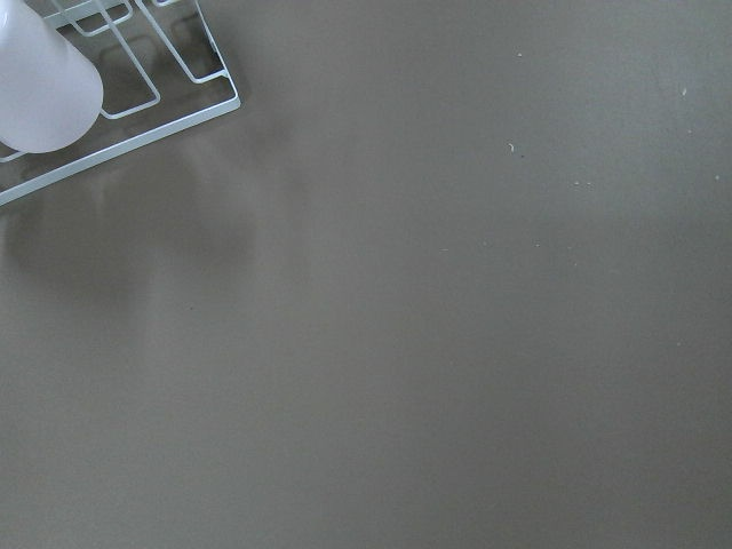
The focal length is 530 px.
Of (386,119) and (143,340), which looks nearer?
(143,340)

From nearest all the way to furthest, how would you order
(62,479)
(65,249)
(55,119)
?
(55,119) < (62,479) < (65,249)

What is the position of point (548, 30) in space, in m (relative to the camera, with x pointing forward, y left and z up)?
(0.468, -0.160, 0.218)

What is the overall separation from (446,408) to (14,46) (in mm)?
357

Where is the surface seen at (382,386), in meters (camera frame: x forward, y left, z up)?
(0.403, -0.012, -0.082)

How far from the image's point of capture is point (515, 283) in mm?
423

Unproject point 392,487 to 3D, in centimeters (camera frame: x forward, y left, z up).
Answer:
(39.0, -1.9, -15.4)

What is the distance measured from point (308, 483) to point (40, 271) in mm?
260

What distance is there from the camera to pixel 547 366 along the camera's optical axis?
41.2 centimetres

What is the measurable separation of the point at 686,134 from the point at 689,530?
31.9 cm

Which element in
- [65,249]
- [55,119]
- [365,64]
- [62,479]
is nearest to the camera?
[55,119]

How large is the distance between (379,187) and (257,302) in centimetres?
13.4

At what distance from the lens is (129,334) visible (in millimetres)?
402

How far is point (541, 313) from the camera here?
420 mm

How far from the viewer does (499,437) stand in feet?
1.314

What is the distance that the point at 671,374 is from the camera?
41.5 centimetres

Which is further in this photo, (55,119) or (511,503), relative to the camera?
(511,503)

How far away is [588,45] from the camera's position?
0.467 metres

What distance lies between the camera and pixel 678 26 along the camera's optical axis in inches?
18.73

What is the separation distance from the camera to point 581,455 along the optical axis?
40.1 centimetres

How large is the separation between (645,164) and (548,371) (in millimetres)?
197

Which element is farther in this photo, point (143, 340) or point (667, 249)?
point (667, 249)

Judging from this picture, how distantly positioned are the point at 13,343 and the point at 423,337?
309 mm
